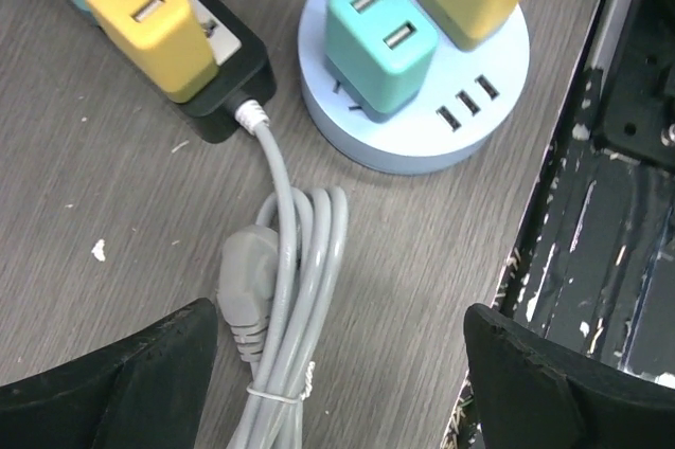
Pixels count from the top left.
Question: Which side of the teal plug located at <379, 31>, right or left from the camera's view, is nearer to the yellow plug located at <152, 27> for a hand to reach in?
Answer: Left

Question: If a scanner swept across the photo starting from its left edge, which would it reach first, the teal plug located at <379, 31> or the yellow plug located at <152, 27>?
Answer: The yellow plug

